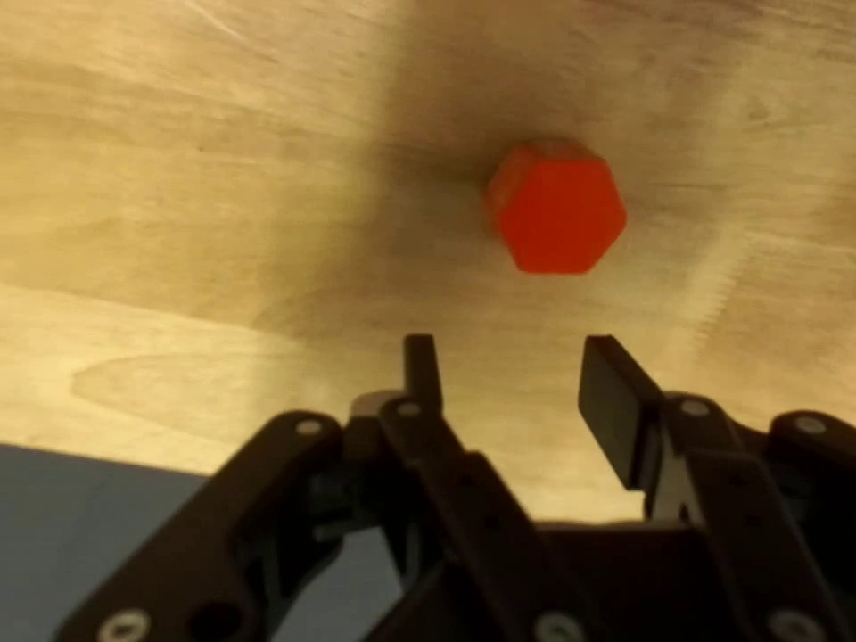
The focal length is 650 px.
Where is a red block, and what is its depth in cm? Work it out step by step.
Position in the image: (564, 217)
Endpoints: (529, 142), (582, 273)
Size in the image = √((582 − 529)² + (273 − 142)²) = 141 px
Real size ≈ 4.2 cm
Distance from the camera = focal length × real size ÷ size in the image = 650 × 4.2 ÷ 141 = 19.4 cm
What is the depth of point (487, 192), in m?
0.214
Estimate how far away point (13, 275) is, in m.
0.223
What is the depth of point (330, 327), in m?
0.236
